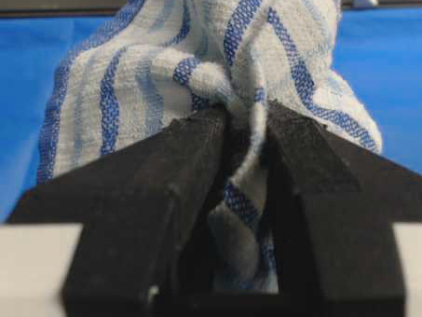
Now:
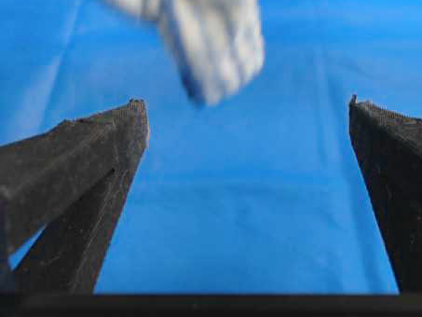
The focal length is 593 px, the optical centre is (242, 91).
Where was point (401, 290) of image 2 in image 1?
on the gripper
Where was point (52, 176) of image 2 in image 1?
on the gripper
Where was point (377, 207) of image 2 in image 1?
on the gripper
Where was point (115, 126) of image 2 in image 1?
on the gripper
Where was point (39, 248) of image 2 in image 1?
on the gripper
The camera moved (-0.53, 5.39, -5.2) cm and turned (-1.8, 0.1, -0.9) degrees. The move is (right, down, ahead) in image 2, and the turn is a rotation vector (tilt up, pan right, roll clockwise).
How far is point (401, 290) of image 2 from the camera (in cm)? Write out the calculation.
Match in image 1: it moves with the camera, so can't triangulate
Estimated depth ≈ 12.7 cm
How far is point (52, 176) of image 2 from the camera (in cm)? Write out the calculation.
Match in image 1: it moves with the camera, so can't triangulate
Estimated depth ≈ 10.5 cm
